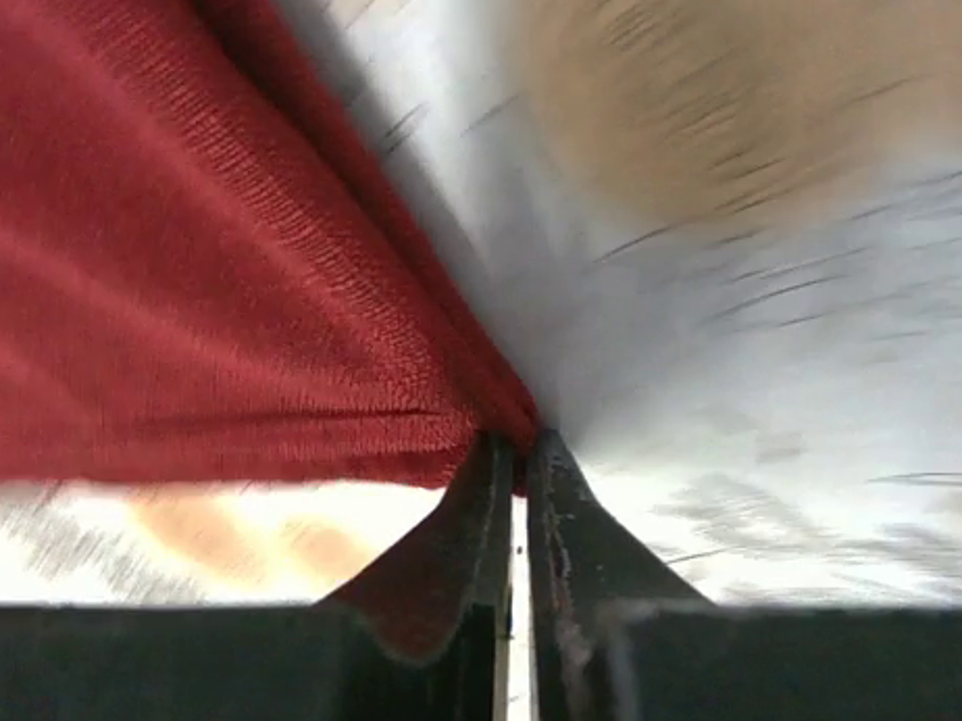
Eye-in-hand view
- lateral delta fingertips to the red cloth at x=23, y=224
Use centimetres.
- Around 8.8 cm to the left.
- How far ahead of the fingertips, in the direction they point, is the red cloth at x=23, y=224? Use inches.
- Approx. 1.4 in.
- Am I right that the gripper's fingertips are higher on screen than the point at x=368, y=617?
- Yes.
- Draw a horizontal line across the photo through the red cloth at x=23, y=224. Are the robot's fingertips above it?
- No.
